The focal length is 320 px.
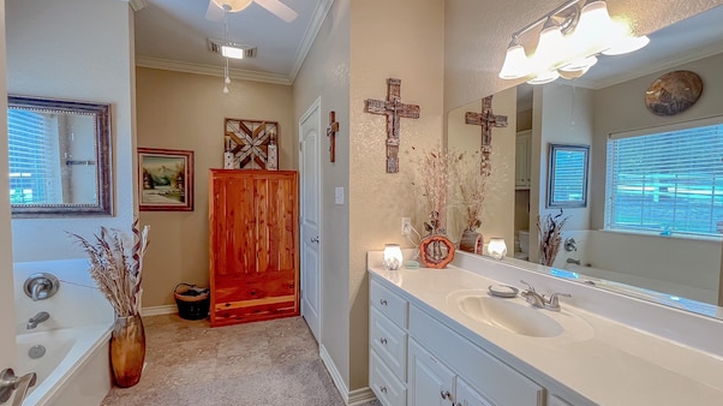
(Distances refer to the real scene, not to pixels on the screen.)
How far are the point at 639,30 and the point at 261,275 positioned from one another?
10.7ft

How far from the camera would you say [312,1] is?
2.37 meters

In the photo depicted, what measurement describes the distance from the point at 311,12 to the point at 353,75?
3.09ft

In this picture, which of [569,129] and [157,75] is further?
[157,75]

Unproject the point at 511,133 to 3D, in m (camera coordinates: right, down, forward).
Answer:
(0.84, -0.39, 1.78)

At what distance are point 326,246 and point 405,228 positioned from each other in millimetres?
713

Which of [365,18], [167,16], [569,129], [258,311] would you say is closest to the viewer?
[569,129]

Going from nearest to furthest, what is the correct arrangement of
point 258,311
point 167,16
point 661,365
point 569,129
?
point 661,365 < point 569,129 < point 167,16 < point 258,311

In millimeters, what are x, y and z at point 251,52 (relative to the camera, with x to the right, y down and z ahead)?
(-1083, -1483, 3139)

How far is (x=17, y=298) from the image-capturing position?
2072 millimetres

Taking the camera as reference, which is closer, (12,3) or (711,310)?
(711,310)

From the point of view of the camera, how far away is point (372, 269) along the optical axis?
6.46ft

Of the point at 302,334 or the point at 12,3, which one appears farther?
the point at 302,334

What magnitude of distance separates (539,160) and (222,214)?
2.76 metres

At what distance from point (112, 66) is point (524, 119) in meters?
2.70

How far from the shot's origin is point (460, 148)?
81.0 inches

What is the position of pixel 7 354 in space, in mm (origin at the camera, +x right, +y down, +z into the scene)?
(-783, 337, 694)

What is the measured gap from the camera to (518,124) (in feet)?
5.63

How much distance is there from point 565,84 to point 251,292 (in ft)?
10.2

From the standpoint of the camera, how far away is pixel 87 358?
1.82 m

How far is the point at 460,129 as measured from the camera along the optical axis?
2.07 metres

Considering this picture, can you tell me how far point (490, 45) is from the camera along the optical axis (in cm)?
184

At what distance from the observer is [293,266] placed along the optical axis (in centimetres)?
340
